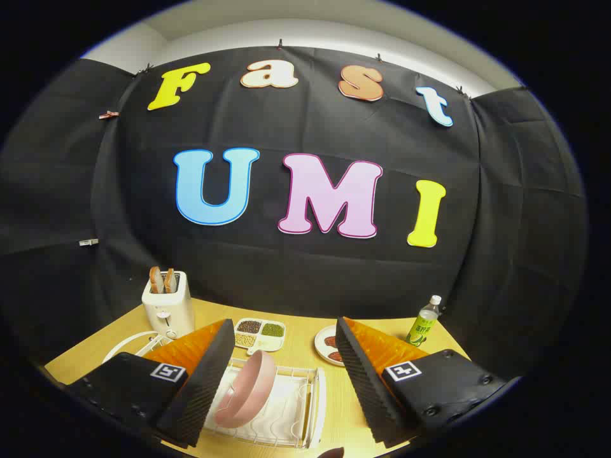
How far does pixel (x=202, y=281) lie from the point of view of this shot? Report lengths in cm. Tell me briefly.

72.1 centimeters, roughly.

Please determine how far apart pixel (x=401, y=227) and pixel (x=286, y=159) are. Report lengths in cm. Tell me briefly.

Approximately 50.8 centimeters.

i need the depth for pixel (x=252, y=208)
Report lengths in cm. Tell me briefly.

69.6 centimeters from the camera.

Estimate depth: pixel (x=259, y=292). Report lengths in cm. Tell me briefly.

It's about 73.8 centimeters away.

How far does pixel (x=354, y=163) lie from the point of view of this shot? Report lengths in cm. Tell me briefly.

Close to 69.8 centimeters.

Say the depth of pixel (x=286, y=159). Report lengths in cm. Tell me briefly.

Estimated at 68.0 centimeters.

